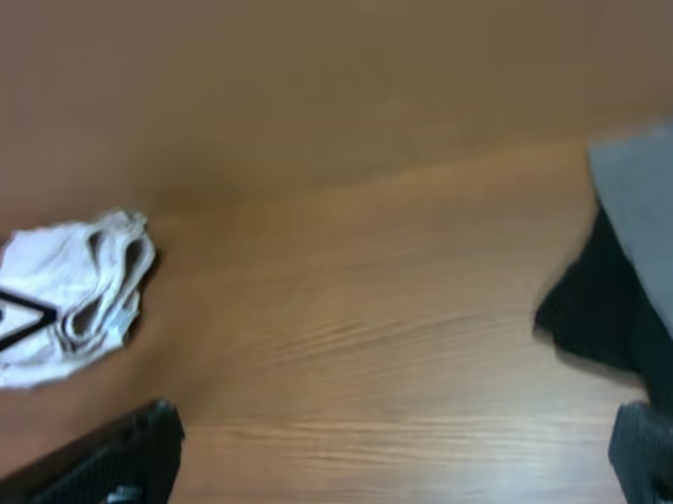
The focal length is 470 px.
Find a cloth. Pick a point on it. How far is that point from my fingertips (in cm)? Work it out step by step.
Where the fingertips would meet: pixel (394, 425), depth ≈ 9.5 cm
Cloth: pixel (75, 264), depth ≈ 74.7 cm
Forward = object depth - fingertip depth = 74.7 - 9.5 = 65.2 cm
Right of the fingertips ≈ -52.1 cm
Down from the fingertips ≈ -1.9 cm
Total distance = √(forward² + right² + down²) = √(65.2² + (-52.1)² + (-1.9)²) = 83.5 cm
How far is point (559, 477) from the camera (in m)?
0.444
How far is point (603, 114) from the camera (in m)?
0.620
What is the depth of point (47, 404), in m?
0.690
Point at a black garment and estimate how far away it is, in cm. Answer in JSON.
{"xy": [597, 319], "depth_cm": 49.2}
